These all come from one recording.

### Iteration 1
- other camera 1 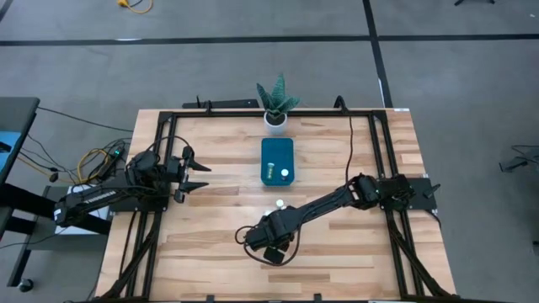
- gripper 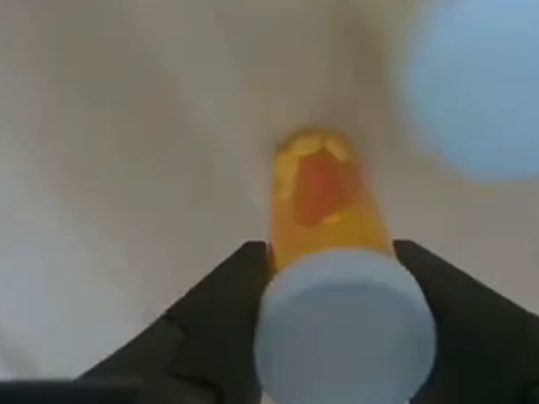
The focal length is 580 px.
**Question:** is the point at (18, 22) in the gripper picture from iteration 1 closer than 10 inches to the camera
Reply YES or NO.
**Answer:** YES.


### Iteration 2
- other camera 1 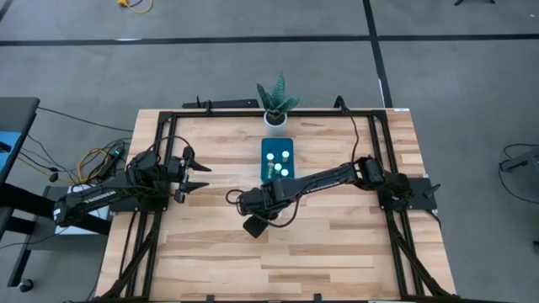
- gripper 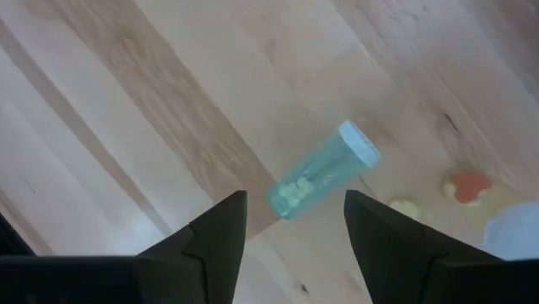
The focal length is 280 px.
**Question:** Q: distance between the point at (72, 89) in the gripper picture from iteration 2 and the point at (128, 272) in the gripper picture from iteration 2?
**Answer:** Approximately 8.5 inches.

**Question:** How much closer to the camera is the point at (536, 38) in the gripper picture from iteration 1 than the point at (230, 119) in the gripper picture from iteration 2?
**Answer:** 4.4 inches.

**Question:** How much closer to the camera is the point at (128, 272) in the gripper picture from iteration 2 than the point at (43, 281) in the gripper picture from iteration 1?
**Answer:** 4.5 inches.

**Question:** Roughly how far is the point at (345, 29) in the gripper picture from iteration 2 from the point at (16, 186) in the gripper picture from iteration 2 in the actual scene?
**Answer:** Approximately 11.6 inches.

